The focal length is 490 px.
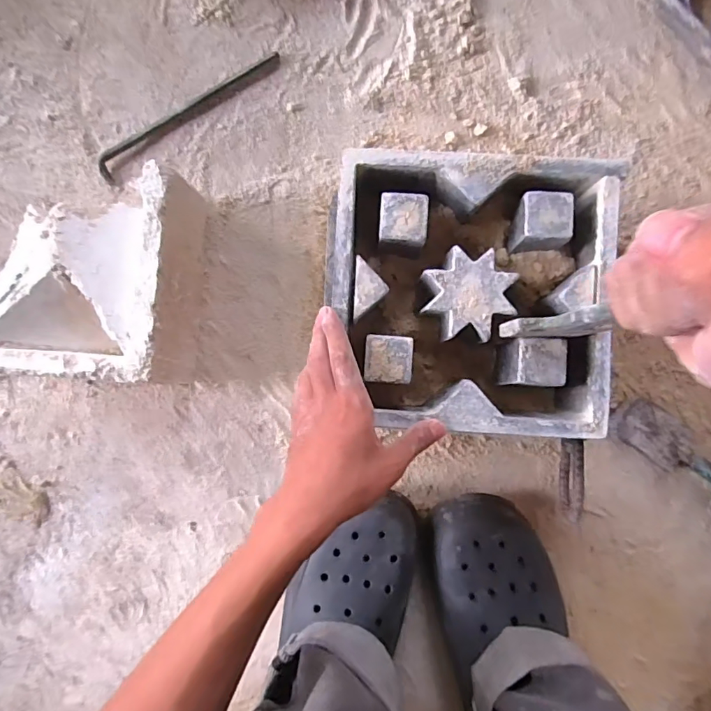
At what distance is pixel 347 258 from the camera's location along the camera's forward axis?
400mm

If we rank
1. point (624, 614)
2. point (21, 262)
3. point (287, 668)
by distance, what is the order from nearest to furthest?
point (287, 668) < point (21, 262) < point (624, 614)

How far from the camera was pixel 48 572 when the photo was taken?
0.53 meters

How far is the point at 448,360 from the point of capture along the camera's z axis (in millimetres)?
464

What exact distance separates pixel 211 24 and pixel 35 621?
2.222ft

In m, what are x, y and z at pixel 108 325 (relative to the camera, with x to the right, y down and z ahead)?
(-0.220, -0.027, 0.433)

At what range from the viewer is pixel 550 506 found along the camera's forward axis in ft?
1.70

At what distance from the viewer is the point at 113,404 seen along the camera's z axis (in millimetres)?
529

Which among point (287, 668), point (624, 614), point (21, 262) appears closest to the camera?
point (287, 668)

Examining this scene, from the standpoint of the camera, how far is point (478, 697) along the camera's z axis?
386 millimetres

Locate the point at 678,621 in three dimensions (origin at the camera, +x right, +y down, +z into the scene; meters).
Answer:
(0.345, 0.285, 0.520)

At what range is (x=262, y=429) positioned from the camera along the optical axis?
20.90 inches

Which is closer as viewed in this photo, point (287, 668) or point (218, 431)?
point (287, 668)

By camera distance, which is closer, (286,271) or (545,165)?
(545,165)

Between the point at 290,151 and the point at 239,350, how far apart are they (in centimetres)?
22.6

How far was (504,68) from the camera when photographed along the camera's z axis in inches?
20.68

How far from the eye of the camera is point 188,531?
51.8cm

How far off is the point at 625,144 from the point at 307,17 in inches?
14.56

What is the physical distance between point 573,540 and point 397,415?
0.908 ft

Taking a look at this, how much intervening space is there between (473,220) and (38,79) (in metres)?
0.51

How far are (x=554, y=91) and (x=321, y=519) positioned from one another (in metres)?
0.50

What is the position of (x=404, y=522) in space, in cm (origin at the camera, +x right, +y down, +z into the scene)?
(4.6, 15.7, 45.7)

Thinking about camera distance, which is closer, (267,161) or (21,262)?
(21,262)
